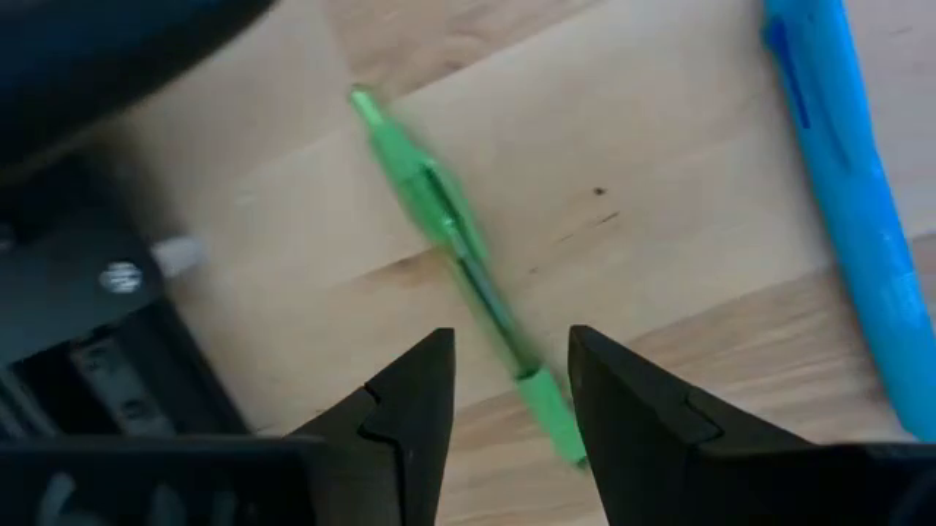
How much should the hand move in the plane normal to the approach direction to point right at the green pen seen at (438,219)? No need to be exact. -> Left by 20 mm, up by 20 mm
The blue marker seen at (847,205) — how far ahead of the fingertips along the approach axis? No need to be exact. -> Approximately 20 mm
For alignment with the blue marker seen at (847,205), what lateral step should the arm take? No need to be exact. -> Right by 85 mm
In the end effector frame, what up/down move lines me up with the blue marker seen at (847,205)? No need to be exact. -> Up by 30 mm
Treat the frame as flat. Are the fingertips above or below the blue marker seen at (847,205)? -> Below
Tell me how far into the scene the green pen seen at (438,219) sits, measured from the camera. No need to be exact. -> Approximately 144 mm
